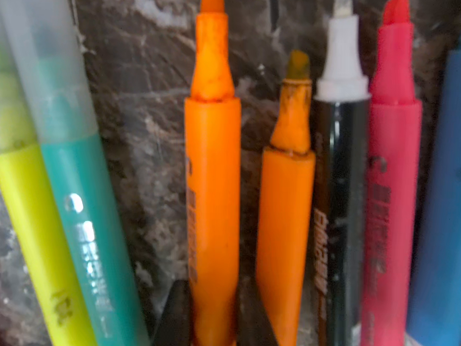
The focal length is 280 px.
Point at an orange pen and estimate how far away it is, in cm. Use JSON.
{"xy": [211, 105], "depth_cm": 6.8}
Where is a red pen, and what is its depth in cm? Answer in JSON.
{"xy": [394, 135], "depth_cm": 7.7}
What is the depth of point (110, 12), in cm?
7.9
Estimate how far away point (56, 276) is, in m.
0.082
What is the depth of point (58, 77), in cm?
7.1
